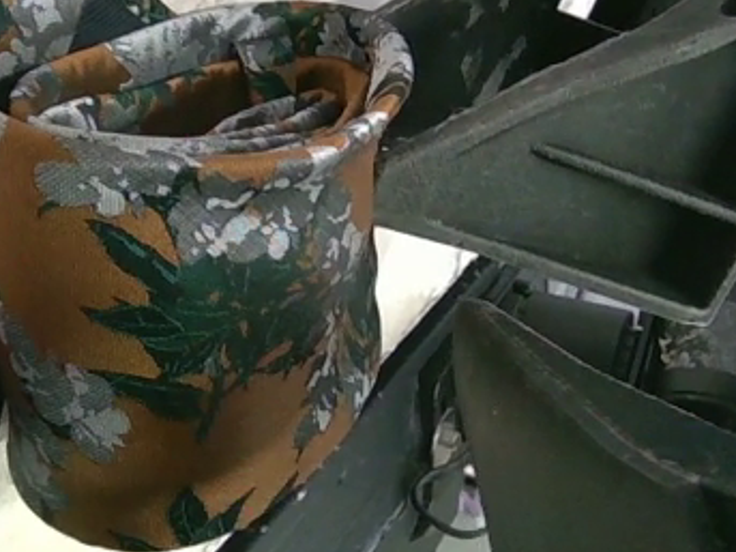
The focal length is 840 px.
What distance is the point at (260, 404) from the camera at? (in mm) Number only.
123

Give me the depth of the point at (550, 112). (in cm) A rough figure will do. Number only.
16

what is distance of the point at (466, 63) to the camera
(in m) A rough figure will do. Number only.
0.23

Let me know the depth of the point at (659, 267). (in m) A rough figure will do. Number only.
0.19

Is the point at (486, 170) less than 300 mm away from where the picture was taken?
yes

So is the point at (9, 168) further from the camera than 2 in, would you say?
yes

